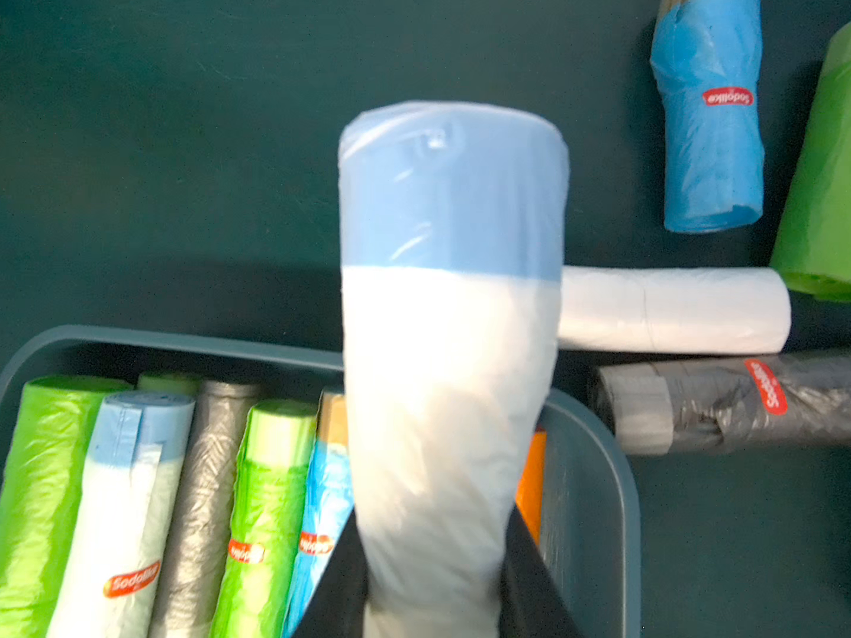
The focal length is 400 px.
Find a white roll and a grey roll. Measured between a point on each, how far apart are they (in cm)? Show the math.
White roll: pixel (695, 311), depth ≈ 22.0 cm
Grey roll: pixel (194, 560), depth ≈ 22.5 cm
Offset across the image ≈ 30.9 cm
Depth offset = 22.5 - 22.0 = 0.5 cm
Distance = √(offset across the image² + depth offset²) = √(30.9² + 0.5²) = 30.9 cm
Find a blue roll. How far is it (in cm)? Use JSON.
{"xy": [706, 50], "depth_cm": 22.7}
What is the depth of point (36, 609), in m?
0.203
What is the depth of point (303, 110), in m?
0.307
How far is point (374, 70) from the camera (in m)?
0.303
